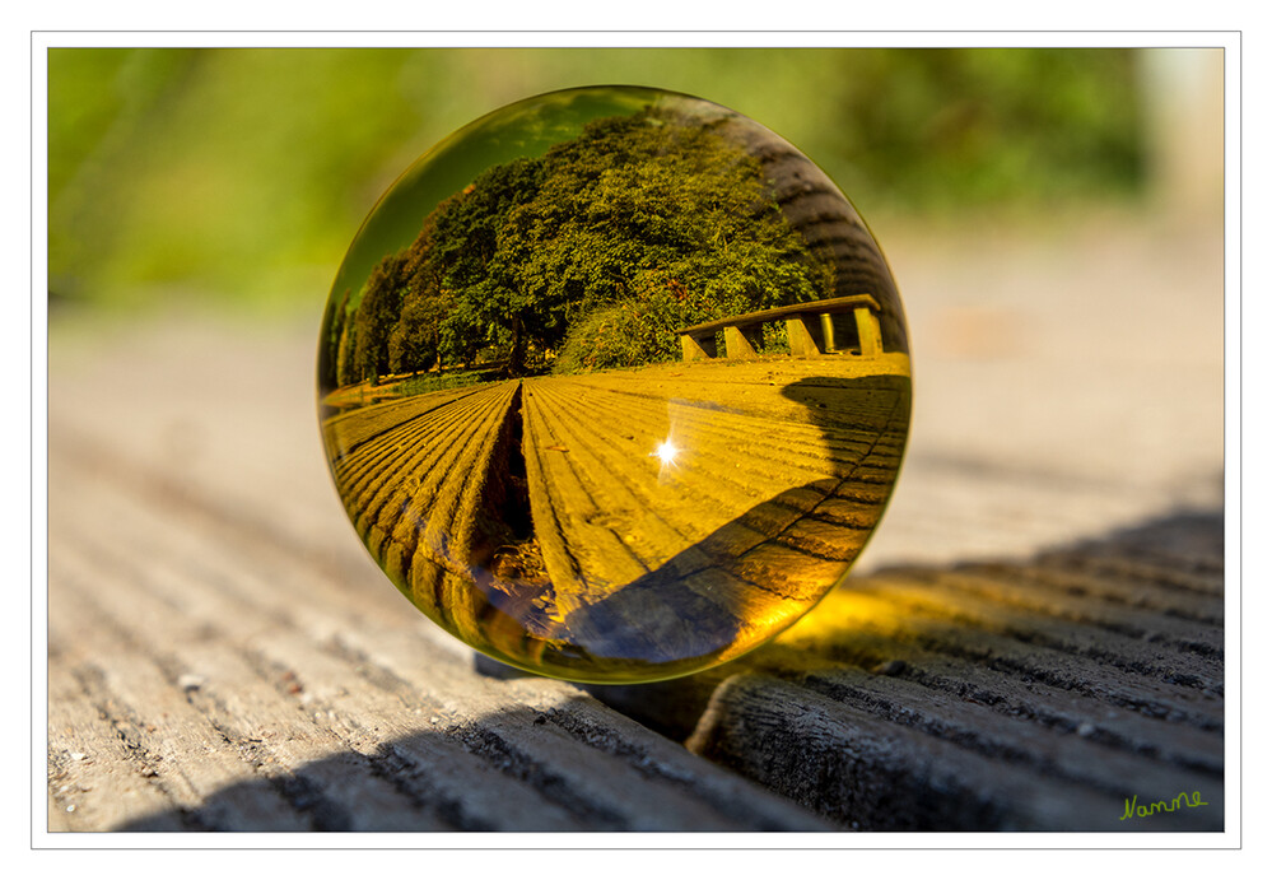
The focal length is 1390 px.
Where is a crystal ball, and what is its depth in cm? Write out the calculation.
Pixel: (614, 382)
Edges: (517, 107), (711, 662)
Span in the image = √((711 - 517)² + (662 - 107)²) = 588 px
True span ≈ 7.9 cm
Distance = focal length · true span / span in the image = 1390 · 7.9 / 588 = 18.7 cm
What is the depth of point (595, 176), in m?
0.18
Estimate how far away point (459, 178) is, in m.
0.19
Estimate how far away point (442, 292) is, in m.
0.18
